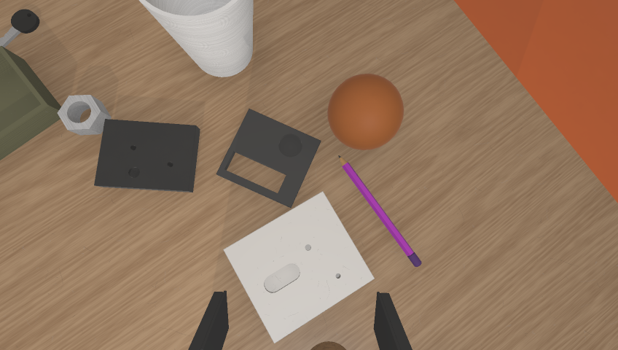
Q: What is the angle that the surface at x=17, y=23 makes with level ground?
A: about 1°
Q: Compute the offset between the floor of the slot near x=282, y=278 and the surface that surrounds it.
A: about 0.3cm
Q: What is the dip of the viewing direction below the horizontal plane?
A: about 81°
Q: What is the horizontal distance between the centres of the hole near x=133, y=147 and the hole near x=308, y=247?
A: about 18.1cm
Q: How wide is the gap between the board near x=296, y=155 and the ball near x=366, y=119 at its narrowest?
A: about 1.5cm
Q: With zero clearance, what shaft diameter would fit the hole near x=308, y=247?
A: about 0.5cm
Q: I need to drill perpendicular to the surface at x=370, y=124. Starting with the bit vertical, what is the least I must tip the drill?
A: about 36°
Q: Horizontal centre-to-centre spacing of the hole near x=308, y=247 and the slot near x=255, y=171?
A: about 8.4cm
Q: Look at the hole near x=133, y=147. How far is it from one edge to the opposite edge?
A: about 0.5cm
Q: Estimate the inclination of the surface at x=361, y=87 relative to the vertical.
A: about 66°
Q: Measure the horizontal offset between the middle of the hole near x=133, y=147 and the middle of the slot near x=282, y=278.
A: about 17.7cm
